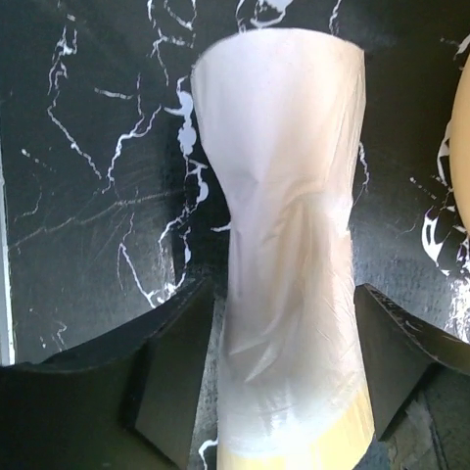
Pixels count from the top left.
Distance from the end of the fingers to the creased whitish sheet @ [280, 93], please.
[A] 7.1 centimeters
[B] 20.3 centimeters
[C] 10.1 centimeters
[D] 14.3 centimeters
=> [A] 7.1 centimeters
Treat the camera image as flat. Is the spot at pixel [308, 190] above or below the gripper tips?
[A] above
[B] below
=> [A] above
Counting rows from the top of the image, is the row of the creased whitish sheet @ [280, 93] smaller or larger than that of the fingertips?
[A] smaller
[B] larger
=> [A] smaller
